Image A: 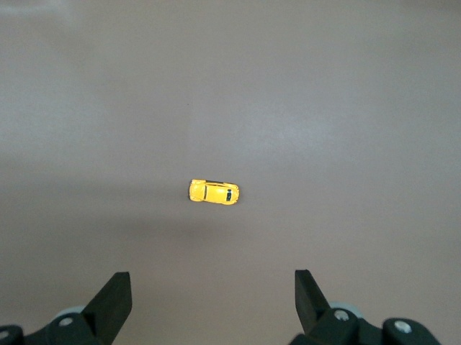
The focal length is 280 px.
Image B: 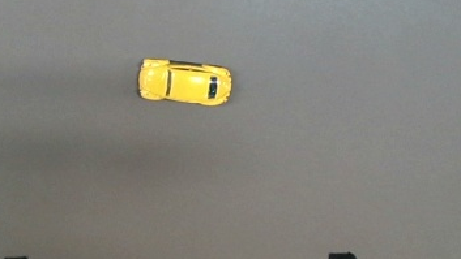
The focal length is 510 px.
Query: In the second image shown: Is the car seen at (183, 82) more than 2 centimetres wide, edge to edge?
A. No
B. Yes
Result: B
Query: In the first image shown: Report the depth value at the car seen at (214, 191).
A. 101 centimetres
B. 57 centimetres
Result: B
